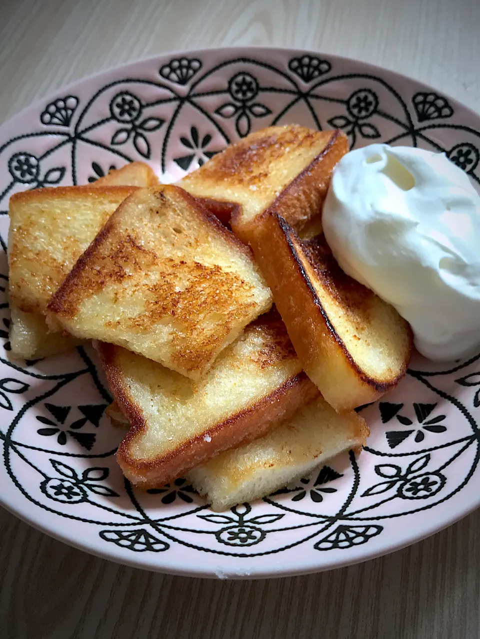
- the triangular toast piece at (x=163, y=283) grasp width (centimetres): 6.8
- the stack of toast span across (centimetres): 14.9
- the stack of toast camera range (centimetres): 31.0
